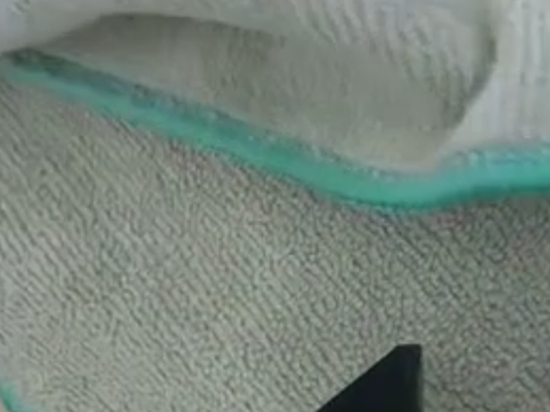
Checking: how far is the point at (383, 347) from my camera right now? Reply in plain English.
Depth: 11.8 centimetres.
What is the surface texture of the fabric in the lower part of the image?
Nubby, looped pile
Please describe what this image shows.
The image shows a close-up of greyish, towel-like fabric with teal edging, its upper part raised in a fold, and a dark gripper tip at the bottom edge.
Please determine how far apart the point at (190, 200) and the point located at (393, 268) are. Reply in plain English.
Just about 4.1 centimetres.
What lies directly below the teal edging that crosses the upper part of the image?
Greyish textured fabric
